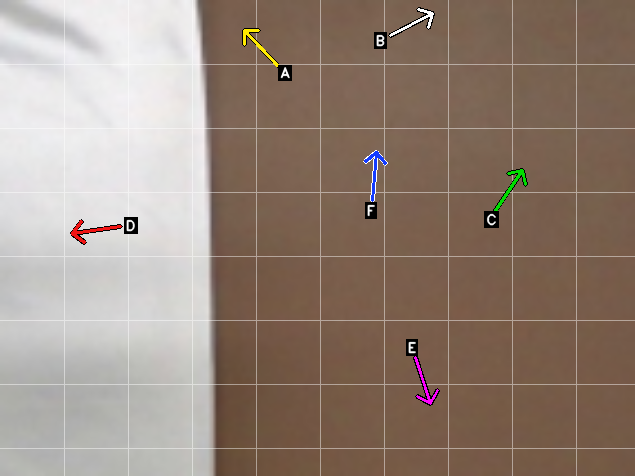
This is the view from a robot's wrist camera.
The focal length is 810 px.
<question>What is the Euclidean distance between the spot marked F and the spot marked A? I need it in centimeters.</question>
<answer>Straight line: 12.7 centimeters.</answer>
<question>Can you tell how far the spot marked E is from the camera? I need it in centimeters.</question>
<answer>60.2 centimeters or so.</answer>
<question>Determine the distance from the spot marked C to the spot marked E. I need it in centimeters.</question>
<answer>Best guess: 18.3 centimeters.</answer>
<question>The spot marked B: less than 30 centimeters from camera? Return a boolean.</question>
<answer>false</answer>
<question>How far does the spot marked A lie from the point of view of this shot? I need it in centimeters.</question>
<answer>The camera is 56.5 centimeters from the spot marked A.</answer>
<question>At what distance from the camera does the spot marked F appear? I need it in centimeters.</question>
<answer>Its depth is about 58.1 centimeters.</answer>
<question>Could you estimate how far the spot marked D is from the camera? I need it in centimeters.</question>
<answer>It's 56.8 centimeters away.</answer>
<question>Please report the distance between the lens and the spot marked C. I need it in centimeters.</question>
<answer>About 59.2 centimeters.</answer>
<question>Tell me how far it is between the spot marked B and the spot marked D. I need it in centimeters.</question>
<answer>It comes to 30.0 centimeters.</answer>
